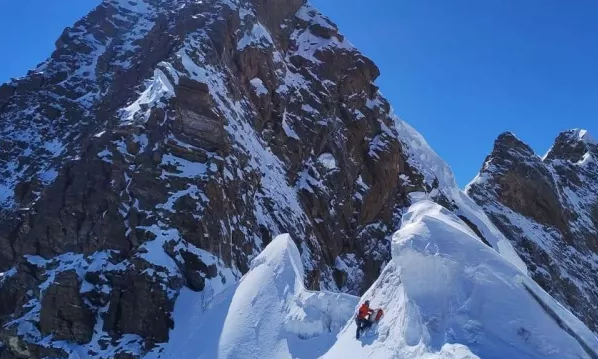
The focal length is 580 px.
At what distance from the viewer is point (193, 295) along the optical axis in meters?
34.9

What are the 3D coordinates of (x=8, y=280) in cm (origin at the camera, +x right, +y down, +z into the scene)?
(-1768, 610, 3794)

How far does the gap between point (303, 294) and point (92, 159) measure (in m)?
21.7

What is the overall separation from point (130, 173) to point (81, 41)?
36335 millimetres

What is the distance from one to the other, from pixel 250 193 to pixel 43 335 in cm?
1645

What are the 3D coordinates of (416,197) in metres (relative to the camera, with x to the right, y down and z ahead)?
(11.99, 1.82, 58.63)

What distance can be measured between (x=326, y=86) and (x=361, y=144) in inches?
296

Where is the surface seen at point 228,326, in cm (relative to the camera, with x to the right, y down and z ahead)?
(-323, 684, 2817)

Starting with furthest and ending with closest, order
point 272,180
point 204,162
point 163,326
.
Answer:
point 272,180, point 204,162, point 163,326

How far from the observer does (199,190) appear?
39498 mm

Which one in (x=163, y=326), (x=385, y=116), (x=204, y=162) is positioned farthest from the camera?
(x=385, y=116)

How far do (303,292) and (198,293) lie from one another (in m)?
9.65

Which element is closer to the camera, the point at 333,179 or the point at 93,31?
the point at 333,179

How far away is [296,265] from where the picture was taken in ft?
103

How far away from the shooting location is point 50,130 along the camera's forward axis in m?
59.8

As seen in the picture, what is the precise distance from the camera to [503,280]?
53.7 feet

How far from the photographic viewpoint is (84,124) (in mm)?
56667

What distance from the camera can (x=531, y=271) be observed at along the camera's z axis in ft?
217

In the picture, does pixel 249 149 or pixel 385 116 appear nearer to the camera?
pixel 249 149

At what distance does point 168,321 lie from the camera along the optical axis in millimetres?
33626

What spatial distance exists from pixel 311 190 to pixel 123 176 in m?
18.4

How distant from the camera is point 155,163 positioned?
40.6m

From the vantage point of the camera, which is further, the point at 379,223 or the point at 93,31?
the point at 93,31
